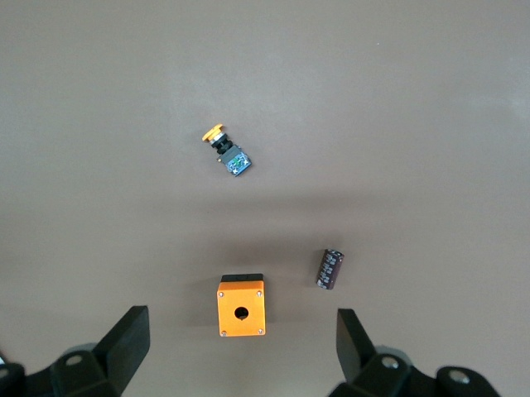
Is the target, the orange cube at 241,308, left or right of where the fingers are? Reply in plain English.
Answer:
To center on the orange cube at 241,308, the arm must translate left.
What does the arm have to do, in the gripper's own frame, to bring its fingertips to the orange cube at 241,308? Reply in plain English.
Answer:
Using the gripper's own axes, the move from the fingertips to the orange cube at 241,308 is 1.1 in left, 6.0 in down and 13.0 in forward.
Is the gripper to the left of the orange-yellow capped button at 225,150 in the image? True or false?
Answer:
false
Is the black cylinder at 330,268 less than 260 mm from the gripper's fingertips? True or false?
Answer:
false
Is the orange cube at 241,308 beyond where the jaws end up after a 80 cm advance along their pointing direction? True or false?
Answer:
false
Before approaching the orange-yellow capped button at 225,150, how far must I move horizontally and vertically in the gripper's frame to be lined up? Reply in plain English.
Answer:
The alignment correction needed for the orange-yellow capped button at 225,150 in the gripper frame is 1.9 in left and 3.8 in up.
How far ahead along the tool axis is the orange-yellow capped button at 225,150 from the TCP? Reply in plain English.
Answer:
The along-axis distance from the fingertips to the orange-yellow capped button at 225,150 works out to 13.4 in.
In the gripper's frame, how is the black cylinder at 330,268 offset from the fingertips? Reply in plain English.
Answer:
Using the gripper's own axes, the move from the fingertips to the black cylinder at 330,268 is 4.7 in right, 3.7 in down and 13.9 in forward.
